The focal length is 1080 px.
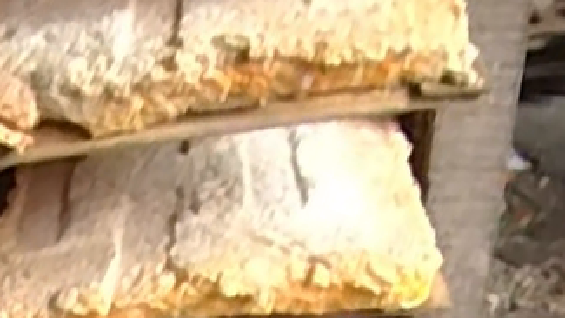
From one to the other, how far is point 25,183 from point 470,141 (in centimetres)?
26.6

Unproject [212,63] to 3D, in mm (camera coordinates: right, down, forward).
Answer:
(-29, -40, 453)

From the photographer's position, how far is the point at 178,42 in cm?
45.8

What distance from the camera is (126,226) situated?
57.3 cm

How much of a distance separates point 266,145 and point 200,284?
0.144 m

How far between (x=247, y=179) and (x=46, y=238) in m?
0.113

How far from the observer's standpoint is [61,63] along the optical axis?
0.459 m

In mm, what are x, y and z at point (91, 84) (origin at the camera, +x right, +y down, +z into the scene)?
(-80, -31, 446)

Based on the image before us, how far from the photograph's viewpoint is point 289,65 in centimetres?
45.1

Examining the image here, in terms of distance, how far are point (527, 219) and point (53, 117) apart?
1047 millimetres

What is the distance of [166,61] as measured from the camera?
1.479 ft

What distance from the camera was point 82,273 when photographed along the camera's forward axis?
1.744ft

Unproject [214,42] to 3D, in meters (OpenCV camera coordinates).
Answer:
(-0.029, -0.049, 0.455)

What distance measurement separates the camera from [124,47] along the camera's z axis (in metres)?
0.458

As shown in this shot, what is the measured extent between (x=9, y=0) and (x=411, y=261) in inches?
9.11

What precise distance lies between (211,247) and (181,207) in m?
0.042

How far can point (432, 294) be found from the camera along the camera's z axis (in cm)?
54.1

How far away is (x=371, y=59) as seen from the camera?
45.1 cm
